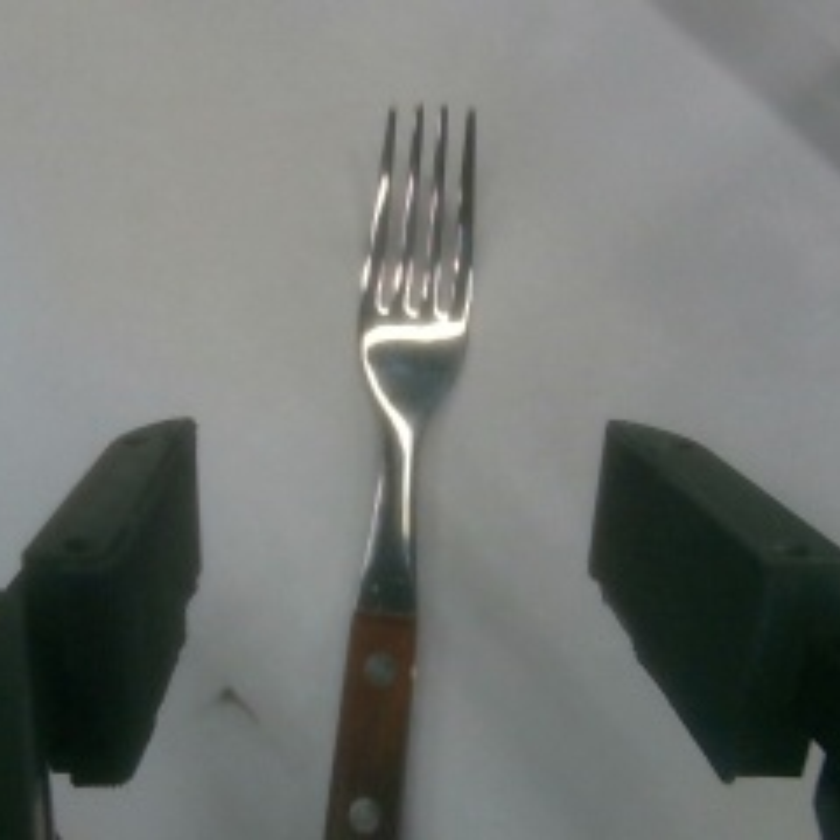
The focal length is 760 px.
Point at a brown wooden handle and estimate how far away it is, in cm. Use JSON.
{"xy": [383, 705], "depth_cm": 14.8}
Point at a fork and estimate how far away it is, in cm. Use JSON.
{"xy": [414, 288], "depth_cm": 17.1}
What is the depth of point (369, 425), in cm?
16.7
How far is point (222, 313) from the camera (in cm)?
17.5
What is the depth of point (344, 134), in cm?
18.1
